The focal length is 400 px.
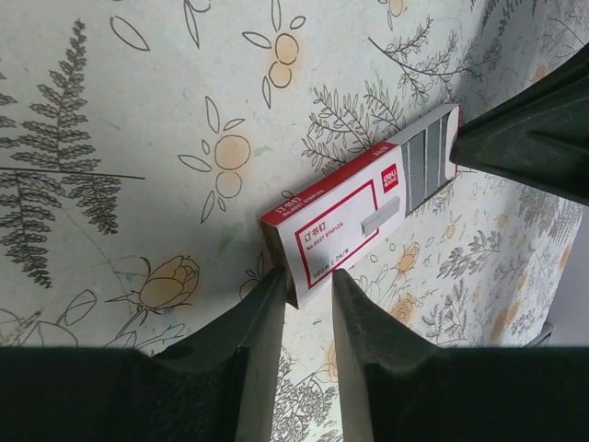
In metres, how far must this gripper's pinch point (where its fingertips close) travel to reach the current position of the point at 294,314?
0.025

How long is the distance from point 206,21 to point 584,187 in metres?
0.189

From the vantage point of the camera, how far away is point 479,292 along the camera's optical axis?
0.319m

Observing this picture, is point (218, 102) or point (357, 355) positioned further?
point (218, 102)

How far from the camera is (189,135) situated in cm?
11.1

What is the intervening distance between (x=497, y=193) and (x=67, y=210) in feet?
0.899

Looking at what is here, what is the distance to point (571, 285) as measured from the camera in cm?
59.6

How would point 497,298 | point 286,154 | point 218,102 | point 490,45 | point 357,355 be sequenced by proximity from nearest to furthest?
point 357,355 < point 218,102 < point 286,154 < point 490,45 < point 497,298

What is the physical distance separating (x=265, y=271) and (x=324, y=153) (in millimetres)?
49

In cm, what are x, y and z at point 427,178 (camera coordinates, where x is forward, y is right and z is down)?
(18.8, 6.4, -2.1)

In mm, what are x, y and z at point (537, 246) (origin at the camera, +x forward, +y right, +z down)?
(403, 258, 27)

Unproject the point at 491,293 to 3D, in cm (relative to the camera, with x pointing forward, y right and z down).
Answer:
(34.2, 17.6, 6.4)

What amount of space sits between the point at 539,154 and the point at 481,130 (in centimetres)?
3.1

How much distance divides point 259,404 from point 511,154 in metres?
0.169

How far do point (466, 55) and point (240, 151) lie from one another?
0.141 metres

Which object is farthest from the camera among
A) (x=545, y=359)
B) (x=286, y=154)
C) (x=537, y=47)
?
(x=537, y=47)

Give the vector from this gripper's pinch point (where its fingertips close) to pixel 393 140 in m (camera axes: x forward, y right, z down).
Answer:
(0.020, 0.037, -0.055)

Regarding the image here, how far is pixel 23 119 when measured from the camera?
86 mm

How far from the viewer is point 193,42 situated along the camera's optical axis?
104 mm

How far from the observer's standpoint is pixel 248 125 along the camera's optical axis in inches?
4.84

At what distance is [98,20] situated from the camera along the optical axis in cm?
8.9

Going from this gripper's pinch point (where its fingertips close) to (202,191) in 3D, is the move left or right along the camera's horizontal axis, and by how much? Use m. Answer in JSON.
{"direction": "left", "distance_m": 0.033}

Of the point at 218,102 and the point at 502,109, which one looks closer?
the point at 218,102

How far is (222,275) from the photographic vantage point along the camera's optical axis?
0.133 m

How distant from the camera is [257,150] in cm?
12.8

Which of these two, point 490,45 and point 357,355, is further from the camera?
point 490,45

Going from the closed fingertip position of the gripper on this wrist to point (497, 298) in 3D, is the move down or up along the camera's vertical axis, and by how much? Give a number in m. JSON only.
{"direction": "down", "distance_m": 0.052}
